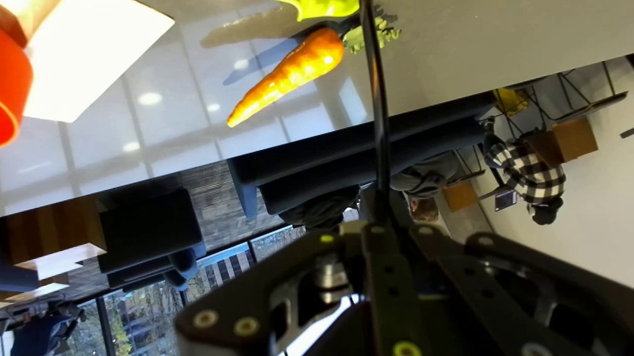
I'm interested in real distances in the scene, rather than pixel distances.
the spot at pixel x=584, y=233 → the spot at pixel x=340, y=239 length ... 4.474 meters
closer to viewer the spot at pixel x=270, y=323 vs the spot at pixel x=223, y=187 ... The spot at pixel x=270, y=323
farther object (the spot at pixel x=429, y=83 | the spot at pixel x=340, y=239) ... The spot at pixel x=429, y=83
